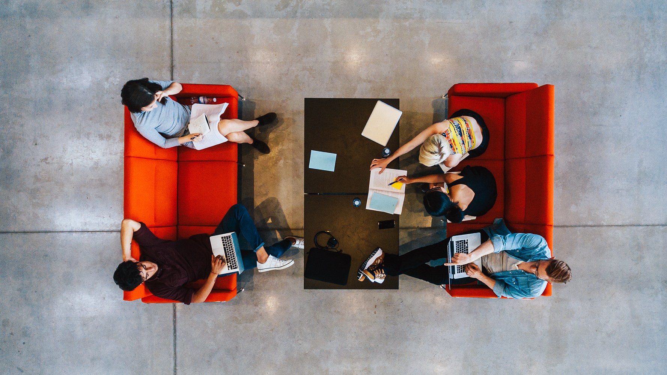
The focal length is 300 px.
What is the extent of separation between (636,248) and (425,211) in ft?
7.22

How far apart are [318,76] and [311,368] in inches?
119

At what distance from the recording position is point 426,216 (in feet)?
10.5

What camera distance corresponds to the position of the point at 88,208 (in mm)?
3123

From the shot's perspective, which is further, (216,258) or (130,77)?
(130,77)

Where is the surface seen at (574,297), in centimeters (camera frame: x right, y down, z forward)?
(248, 113, 312)

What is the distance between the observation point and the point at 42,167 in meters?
3.12

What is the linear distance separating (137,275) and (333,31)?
2847 mm

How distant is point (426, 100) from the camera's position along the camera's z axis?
3.19 metres

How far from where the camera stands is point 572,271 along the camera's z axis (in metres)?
3.13

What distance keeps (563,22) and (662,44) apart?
1.06 metres

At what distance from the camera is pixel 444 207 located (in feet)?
6.98

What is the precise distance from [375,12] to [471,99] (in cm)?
137

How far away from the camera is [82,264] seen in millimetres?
3104

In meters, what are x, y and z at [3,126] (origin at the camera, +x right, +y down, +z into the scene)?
(-3.40, -0.63, 3.12)

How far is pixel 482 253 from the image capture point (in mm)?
2422

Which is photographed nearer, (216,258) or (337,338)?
(216,258)

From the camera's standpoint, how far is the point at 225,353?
308cm

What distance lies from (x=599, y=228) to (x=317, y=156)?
9.96ft

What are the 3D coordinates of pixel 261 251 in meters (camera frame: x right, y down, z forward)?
(-0.65, 0.58, 2.74)

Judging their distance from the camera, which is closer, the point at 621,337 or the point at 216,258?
the point at 216,258
